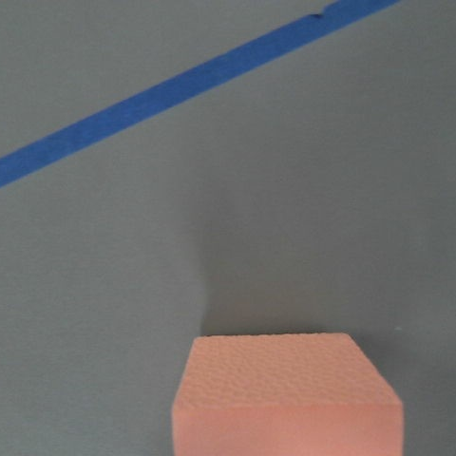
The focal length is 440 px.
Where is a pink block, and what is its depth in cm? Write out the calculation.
Position in the image: (286, 394)
Opposite edges: (177, 394), (395, 394)
Span in the image = 395 − 177 = 218 px
Actual span ≈ 6.0 cm
Depth = focal length × actual span ÷ span in the image = 440 × 6.0 ÷ 218 = 12.1 cm
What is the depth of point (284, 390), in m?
0.125
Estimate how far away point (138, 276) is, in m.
0.175
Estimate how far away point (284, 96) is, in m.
0.172
